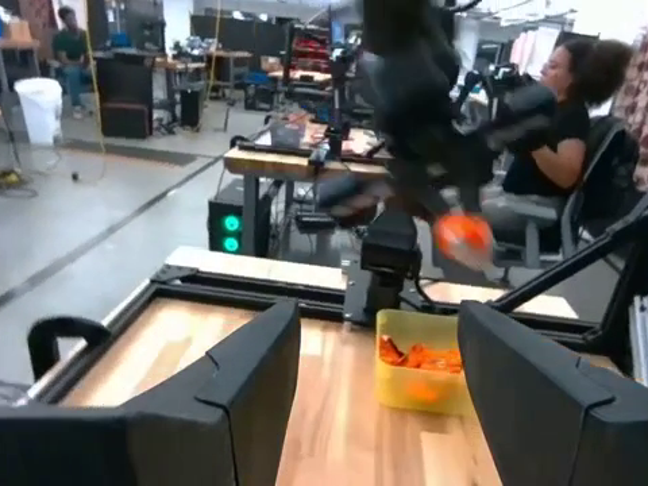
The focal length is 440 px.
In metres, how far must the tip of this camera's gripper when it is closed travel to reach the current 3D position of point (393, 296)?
0.582

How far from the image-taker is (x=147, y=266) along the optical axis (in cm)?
265.8

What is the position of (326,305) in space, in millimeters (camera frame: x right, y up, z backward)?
(4, -102, -711)

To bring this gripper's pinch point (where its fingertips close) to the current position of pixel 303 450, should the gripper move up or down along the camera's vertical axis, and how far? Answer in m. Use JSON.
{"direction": "down", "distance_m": 0.202}

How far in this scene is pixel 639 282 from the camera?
2.005ft

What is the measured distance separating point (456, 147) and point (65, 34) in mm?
5730

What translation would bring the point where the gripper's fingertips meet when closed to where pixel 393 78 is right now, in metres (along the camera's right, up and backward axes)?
(0.032, 0.132, -0.188)

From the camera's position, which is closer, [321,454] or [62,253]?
[321,454]

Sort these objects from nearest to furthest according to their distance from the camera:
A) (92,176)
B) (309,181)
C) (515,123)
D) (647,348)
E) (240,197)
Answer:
(515,123)
(647,348)
(309,181)
(240,197)
(92,176)

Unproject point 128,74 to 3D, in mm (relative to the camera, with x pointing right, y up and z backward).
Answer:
(-2208, 1908, -5052)

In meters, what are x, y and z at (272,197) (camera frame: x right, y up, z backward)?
(-0.282, 0.248, -2.421)

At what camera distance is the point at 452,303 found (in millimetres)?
760

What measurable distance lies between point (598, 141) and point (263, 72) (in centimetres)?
413.0

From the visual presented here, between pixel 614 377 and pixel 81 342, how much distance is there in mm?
632

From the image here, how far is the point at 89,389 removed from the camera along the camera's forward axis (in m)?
0.523

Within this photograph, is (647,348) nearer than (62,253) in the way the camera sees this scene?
Yes

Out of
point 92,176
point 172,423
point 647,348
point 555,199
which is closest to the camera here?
point 172,423

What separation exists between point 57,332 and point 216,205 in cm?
170.4

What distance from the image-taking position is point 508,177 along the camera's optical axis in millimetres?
1977

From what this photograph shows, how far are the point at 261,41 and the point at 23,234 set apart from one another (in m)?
3.370

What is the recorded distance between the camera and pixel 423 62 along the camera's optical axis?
293 millimetres

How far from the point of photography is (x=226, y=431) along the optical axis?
56 millimetres

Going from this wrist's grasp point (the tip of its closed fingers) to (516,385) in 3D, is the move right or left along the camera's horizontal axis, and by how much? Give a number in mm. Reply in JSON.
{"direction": "right", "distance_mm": 19}

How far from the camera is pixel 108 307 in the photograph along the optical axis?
2239 mm

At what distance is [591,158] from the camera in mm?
1879

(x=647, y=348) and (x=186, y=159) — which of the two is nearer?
(x=647, y=348)

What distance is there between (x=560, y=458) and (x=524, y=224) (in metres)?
2.118
